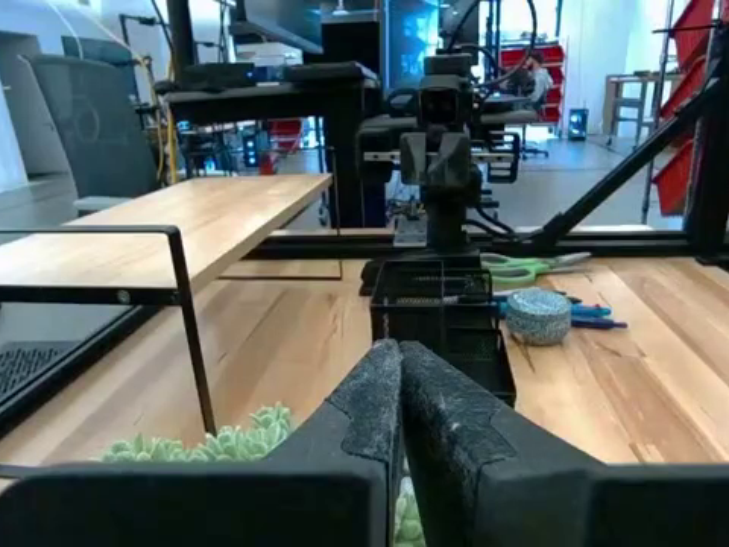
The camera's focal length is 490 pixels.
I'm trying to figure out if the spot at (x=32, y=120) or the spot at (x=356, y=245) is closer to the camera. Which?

The spot at (x=356, y=245)

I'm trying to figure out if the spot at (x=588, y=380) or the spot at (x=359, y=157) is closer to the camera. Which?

The spot at (x=588, y=380)

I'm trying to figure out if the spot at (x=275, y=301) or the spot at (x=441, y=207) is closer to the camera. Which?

The spot at (x=275, y=301)

